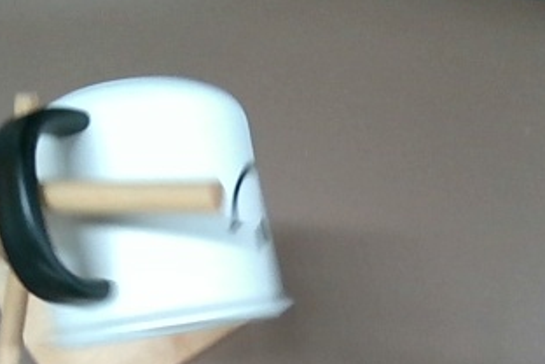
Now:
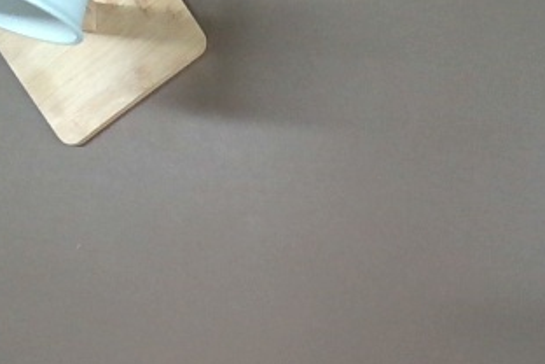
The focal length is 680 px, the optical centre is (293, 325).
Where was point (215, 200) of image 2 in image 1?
out of view
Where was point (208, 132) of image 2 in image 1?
out of view
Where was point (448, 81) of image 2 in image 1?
[519, 354]
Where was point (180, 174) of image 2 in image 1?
out of view
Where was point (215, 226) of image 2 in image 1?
out of view
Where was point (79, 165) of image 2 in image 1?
out of view
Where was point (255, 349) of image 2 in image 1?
out of view
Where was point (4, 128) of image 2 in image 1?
out of view
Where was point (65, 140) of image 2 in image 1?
out of view
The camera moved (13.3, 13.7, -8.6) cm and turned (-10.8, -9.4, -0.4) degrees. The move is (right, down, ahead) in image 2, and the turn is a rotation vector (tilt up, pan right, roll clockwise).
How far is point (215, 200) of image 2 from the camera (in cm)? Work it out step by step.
Match in image 1: out of view, so can't triangulate
Depth by eye ≈ 61.8 cm
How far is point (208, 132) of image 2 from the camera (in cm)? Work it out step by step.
Match in image 1: out of view, so can't triangulate
Depth by eye ≈ 60.8 cm
